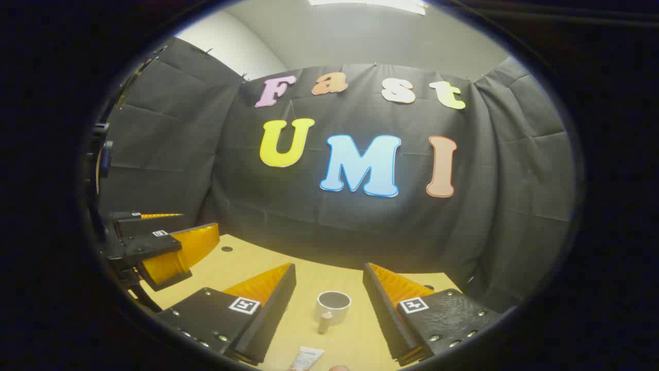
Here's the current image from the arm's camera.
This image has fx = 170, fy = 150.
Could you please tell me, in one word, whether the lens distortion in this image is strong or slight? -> Strong
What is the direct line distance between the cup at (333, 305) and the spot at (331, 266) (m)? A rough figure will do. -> 0.31 metres
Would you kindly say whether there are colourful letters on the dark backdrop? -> Yes, there are.
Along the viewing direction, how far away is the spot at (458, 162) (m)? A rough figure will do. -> 0.61 metres
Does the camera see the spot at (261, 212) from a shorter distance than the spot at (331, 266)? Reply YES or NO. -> NO
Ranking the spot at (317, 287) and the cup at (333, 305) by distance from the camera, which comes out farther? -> The spot at (317, 287)
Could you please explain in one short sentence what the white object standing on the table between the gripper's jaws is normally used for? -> It is a cup, normally used for holding drinks.
